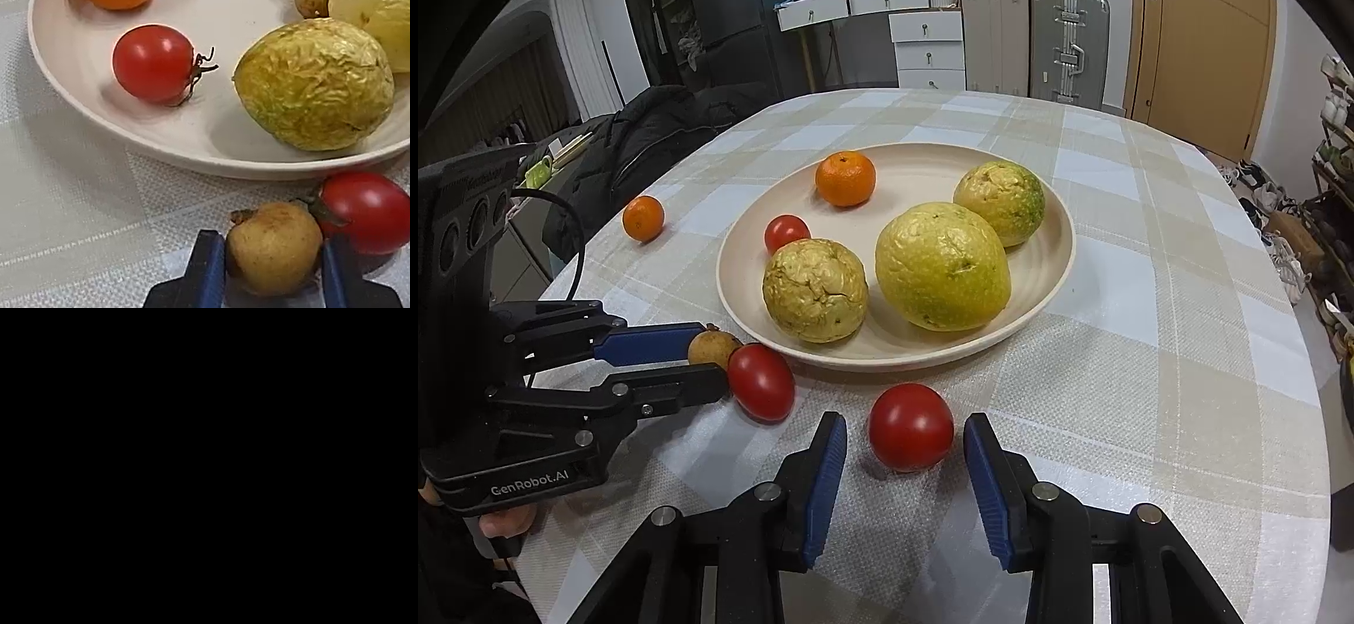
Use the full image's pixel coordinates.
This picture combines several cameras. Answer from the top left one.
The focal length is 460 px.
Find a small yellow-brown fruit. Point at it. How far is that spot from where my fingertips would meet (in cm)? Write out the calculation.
Where the fingertips would meet: at (271, 245), depth ~ 13.1 cm
Small yellow-brown fruit: at (274, 259), depth ~ 11.3 cm
Forward = object depth - fingertip depth = 11.3 - 13.1 = -1.8 cm
Right of the fingertips ~ 0.1 cm
Down from the fingertips ~ -0.1 cm
Distance = sqrt(forward**2 + right**2 + down**2) = sqrt((-1.8)**2 + 0.1**2 + (-0.1)**2) = 1.8 cm
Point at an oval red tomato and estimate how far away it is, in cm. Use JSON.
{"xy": [371, 212], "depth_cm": 12.6}
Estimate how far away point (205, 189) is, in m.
0.158
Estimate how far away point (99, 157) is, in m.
0.161
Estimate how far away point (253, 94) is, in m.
0.152
